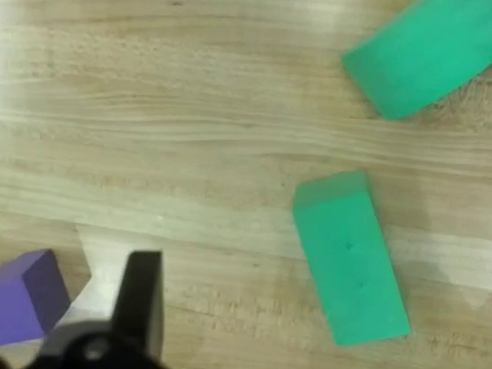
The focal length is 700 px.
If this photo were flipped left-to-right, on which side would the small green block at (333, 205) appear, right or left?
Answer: left
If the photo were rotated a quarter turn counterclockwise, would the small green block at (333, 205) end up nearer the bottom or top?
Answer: top
